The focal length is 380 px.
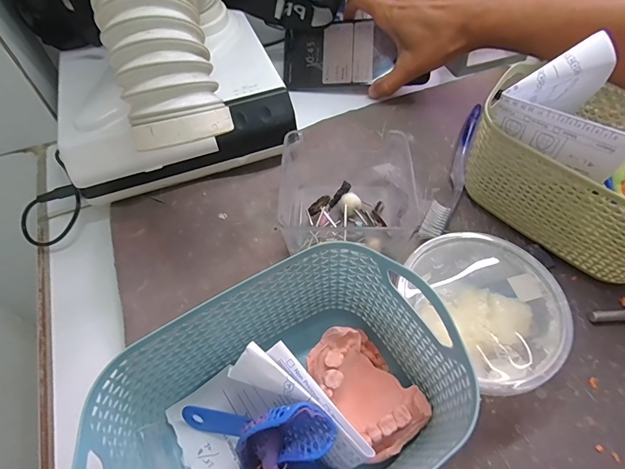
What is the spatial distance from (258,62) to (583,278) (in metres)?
0.330

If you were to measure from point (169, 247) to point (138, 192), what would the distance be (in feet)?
0.210

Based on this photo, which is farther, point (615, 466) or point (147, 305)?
point (147, 305)

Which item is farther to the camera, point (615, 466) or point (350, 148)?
point (350, 148)

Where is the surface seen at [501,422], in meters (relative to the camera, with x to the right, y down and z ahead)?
(0.119, 0.118, 0.237)

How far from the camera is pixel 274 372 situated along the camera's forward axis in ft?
0.653

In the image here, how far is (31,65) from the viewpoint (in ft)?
1.178

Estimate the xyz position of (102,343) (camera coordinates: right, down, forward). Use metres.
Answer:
(-0.157, 0.081, 0.282)

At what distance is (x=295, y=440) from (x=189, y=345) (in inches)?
3.04

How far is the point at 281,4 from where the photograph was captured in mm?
420

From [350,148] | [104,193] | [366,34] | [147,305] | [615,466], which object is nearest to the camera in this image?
[615,466]

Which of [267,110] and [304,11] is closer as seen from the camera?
[267,110]

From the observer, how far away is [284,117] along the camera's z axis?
332mm

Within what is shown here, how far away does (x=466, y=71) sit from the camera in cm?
44.0

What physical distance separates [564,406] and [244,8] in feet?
1.503

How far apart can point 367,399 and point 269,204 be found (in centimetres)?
17.8

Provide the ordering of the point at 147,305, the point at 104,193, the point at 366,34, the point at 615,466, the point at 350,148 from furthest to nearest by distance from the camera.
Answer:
the point at 366,34, the point at 350,148, the point at 104,193, the point at 147,305, the point at 615,466

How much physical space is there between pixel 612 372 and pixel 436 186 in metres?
0.186

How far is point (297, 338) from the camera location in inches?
10.66

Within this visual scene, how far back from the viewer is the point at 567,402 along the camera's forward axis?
0.241m

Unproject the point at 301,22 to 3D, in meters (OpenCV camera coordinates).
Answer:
(-0.012, -0.240, 0.426)

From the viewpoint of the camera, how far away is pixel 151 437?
21.6 cm

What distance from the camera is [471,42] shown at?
33.3 centimetres
